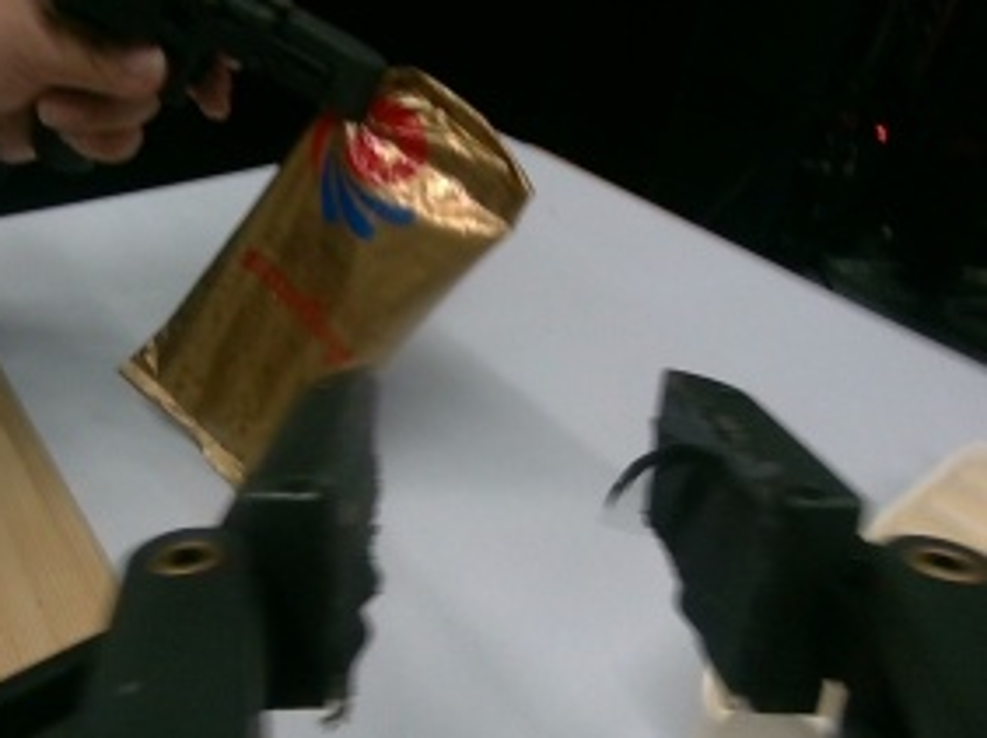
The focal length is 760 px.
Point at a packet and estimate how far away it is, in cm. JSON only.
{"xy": [397, 194], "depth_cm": 28.6}
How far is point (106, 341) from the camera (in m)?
0.433
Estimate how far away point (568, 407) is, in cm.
41.8
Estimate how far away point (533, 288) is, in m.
0.517
